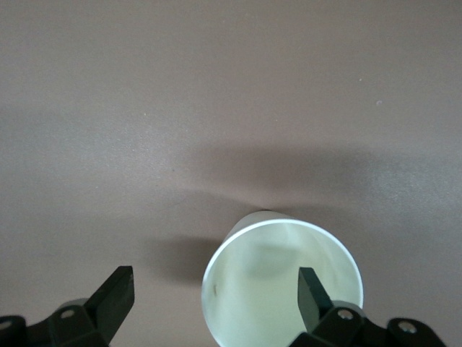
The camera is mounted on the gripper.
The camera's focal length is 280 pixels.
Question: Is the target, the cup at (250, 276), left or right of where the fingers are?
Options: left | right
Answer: right

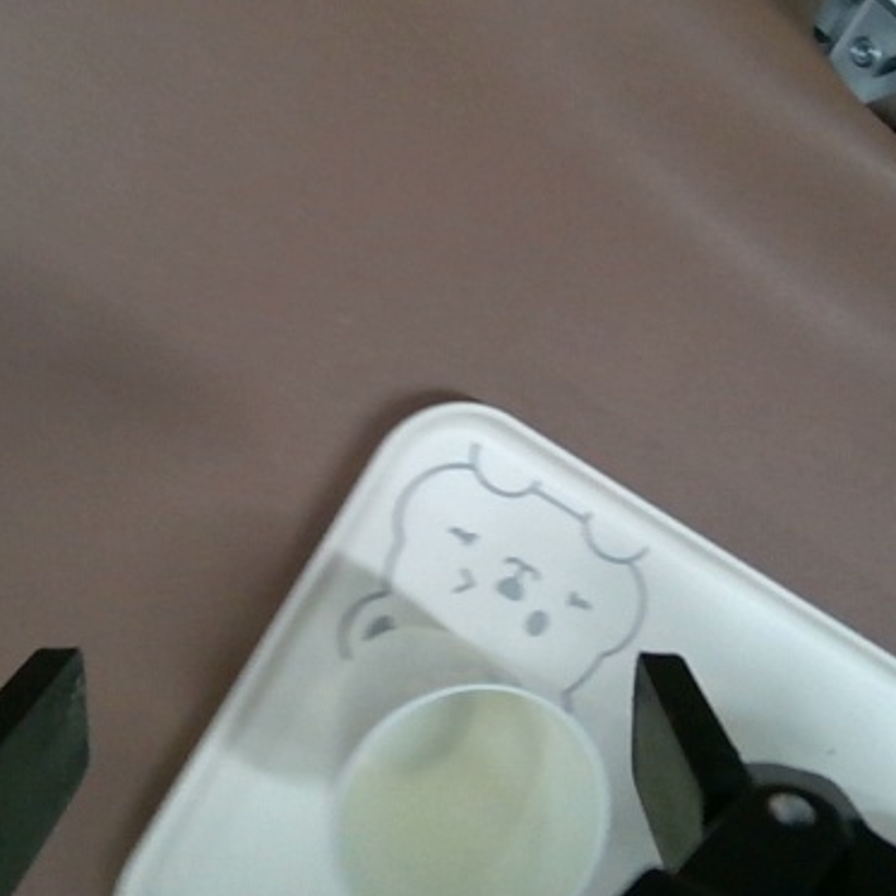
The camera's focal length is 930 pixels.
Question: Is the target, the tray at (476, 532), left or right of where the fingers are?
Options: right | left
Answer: right

